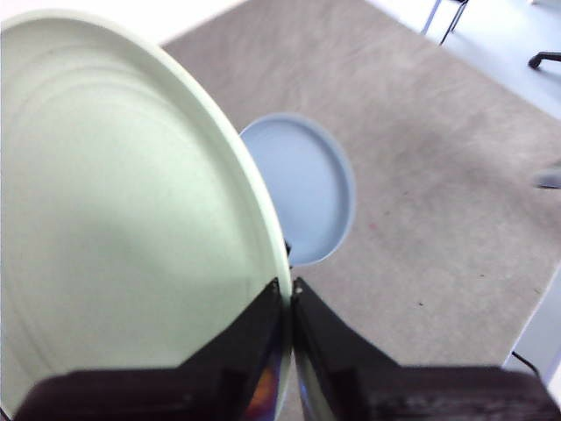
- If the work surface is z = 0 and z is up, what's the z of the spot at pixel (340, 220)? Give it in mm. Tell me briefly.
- It's 109 millimeters up.
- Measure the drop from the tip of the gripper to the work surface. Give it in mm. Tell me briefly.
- The tips are 416 millimeters up.
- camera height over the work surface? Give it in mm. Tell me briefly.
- The camera is at 537 millimeters.
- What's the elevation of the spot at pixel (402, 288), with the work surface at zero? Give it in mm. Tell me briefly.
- Its height is 0 millimeters.
